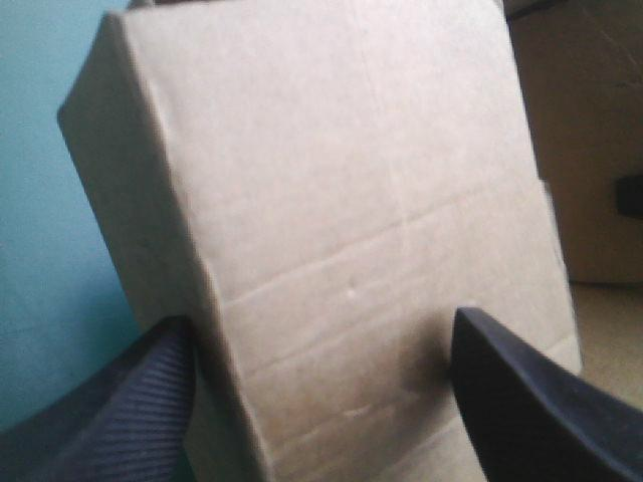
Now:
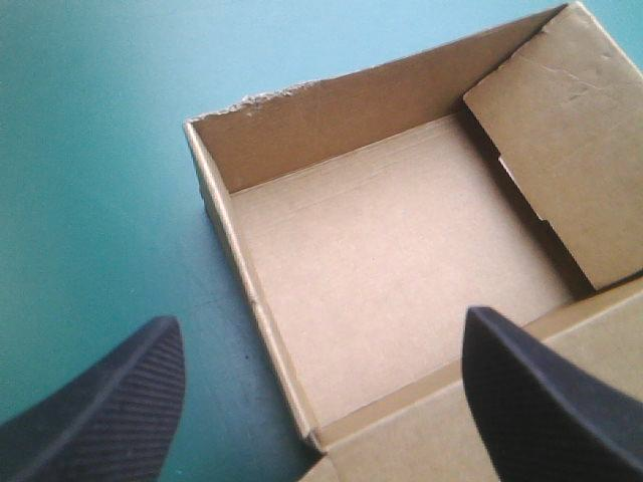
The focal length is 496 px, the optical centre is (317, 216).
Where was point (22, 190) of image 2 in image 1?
out of view
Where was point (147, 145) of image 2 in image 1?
out of view
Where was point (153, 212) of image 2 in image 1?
out of view
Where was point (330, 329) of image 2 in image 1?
hidden
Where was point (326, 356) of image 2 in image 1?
hidden
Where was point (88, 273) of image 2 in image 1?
out of view
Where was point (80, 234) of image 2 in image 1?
out of view
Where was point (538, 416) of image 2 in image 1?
on the gripper
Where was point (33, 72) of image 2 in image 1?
out of view
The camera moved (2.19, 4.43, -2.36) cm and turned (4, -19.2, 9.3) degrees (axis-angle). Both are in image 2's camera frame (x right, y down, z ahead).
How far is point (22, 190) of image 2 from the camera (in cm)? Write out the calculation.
In image 1: out of view, so can't triangulate
Depth ≈ 38.4 cm
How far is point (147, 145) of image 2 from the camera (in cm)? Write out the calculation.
In image 1: out of view, so can't triangulate
Depth ≈ 40.7 cm
